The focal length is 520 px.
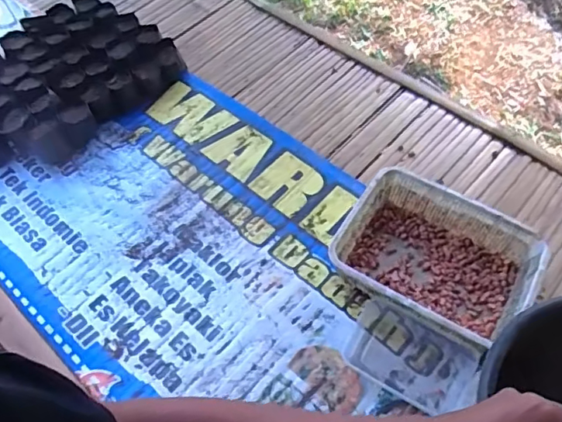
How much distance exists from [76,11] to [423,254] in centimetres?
86.1

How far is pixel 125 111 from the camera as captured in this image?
1.013 meters

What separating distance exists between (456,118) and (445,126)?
3.1cm

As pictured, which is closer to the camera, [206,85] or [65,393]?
[65,393]

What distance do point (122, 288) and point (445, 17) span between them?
2.209 metres

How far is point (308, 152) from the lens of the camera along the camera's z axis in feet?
3.236

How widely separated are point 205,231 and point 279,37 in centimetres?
51.7

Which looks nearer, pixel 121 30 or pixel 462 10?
pixel 121 30

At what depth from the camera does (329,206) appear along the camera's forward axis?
3.005ft

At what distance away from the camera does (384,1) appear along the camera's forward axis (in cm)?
255.0

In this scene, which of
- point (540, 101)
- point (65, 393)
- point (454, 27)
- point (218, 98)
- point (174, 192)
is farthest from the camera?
point (454, 27)

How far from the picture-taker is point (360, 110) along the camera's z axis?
1.040m

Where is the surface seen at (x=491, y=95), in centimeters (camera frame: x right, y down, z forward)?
(89.3, -49.3, 221.4)

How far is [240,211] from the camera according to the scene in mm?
909

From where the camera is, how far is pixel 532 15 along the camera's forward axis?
250.2 cm

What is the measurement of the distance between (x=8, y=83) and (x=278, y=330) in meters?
0.687

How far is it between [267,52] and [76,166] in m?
0.475

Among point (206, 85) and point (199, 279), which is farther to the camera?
point (206, 85)

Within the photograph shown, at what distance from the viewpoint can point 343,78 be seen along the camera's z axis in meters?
1.091

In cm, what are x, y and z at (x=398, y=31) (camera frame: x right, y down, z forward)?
(54.1, -83.1, 240.2)

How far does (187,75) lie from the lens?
3.521ft

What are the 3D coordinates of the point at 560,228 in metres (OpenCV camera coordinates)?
(0.472, 0.030, 0.882)

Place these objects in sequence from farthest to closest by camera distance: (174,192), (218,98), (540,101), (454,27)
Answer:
(454,27), (540,101), (218,98), (174,192)
